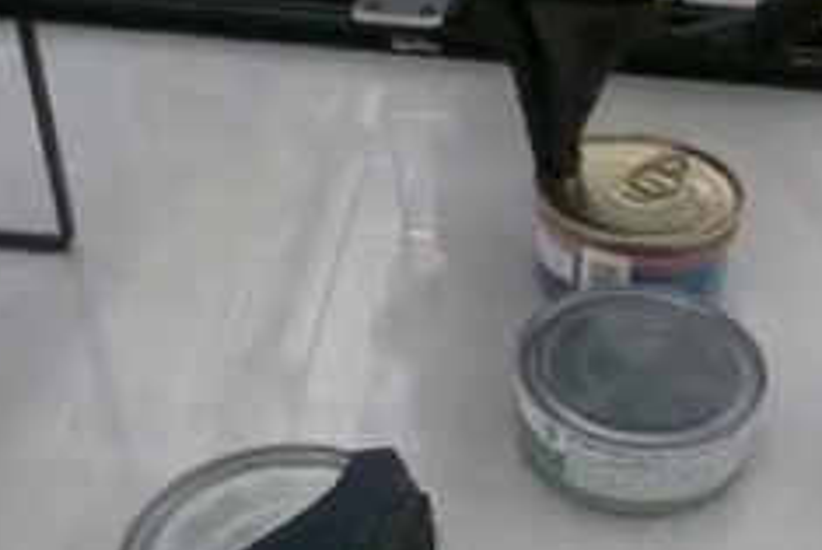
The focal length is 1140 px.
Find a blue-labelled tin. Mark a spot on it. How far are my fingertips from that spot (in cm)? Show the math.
Where the fingertips would meet: at (676, 515), depth ≈ 11.0 cm
Blue-labelled tin: at (641, 218), depth ≈ 44.2 cm
Forward = object depth - fingertip depth = 44.2 - 11.0 = 33.2 cm
Right of the fingertips ≈ 1.7 cm
Down from the fingertips ≈ -5.7 cm
Distance = √(forward² + right² + down²) = √(33.2² + 1.7² + (-5.7)²) = 33.7 cm
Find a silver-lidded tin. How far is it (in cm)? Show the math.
Location: (641, 362)
Edges: (519, 401), (760, 401)
Span in pixels = 760 - 519 = 241 px
Real span ≈ 8.0 cm
Distance = focal length · real span / span in pixels = 1140 · 8.0 / 241 = 37.8 cm
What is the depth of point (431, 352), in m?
0.44
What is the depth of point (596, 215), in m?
0.45
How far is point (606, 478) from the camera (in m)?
0.37
